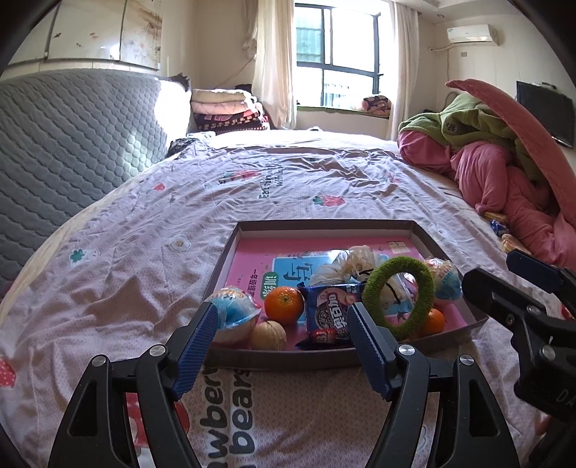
I need the depth offset of the surface at 193,165 relative to the bed at 143,252, please. Use cm.
Answer: 39.6 cm.
Determine whether the surface at 202,277 or the surface at 409,225 is closer to the camera.
Answer: The surface at 202,277.
Would you say the surface at 417,269 or the surface at 230,188 is farther from the camera?
Answer: The surface at 230,188.
What depth would a depth sensor at the camera report for the surface at 231,200 in cm?
Answer: 46.5 cm.
Distance from the surface at 230,188 to the bed at 143,252 in cm?
Answer: 27.9 cm.
Now find how far the surface at 231,200 is from the surface at 202,277. Use cm.
Answer: 23.6 cm.
